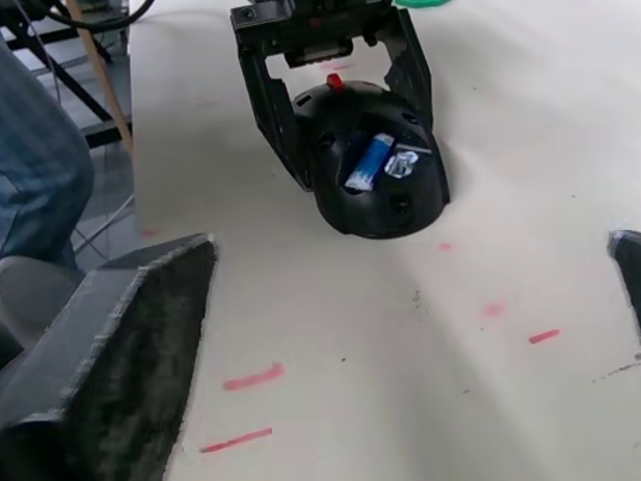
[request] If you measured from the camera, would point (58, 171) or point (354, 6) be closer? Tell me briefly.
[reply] It's point (354, 6).
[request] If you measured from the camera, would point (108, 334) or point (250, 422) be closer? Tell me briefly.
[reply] It's point (108, 334).
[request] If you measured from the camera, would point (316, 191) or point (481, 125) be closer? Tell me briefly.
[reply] It's point (316, 191).
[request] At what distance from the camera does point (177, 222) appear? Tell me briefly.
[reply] Estimated at 25.8 cm.
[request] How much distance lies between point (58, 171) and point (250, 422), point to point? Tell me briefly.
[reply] The distance is about 67.3 cm.
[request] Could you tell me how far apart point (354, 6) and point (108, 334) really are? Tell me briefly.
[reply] I'd say 22.7 cm.
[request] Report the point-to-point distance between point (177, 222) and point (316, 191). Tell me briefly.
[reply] That's roughly 6.6 cm.
